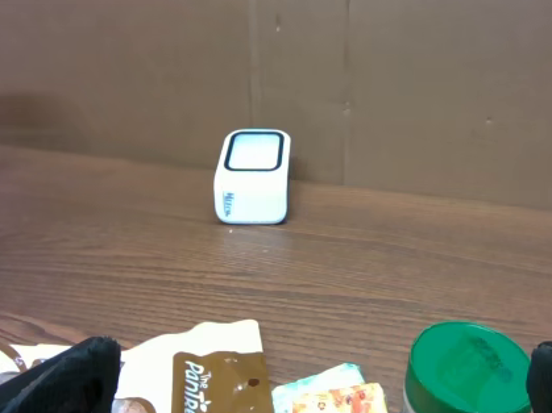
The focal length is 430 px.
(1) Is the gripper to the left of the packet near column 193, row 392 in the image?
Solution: Nope
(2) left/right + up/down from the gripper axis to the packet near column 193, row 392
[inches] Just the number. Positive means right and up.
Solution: -3.4, -6.1
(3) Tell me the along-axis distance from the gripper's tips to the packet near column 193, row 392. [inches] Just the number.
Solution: 5.1
